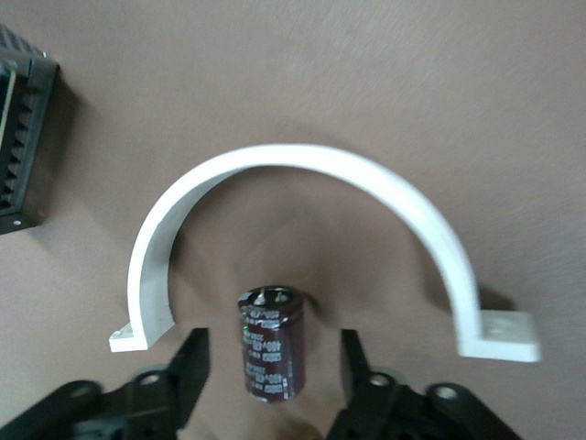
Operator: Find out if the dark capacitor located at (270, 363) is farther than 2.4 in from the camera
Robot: Yep.
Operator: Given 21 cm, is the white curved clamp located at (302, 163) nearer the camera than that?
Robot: Yep.
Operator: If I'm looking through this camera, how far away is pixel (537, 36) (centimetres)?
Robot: About 12.4 cm.
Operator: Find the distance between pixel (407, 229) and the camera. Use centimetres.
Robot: About 15.2 cm.
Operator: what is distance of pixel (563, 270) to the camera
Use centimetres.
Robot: About 13.9 cm.
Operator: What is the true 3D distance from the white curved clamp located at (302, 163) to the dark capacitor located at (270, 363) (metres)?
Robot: About 0.084 m.
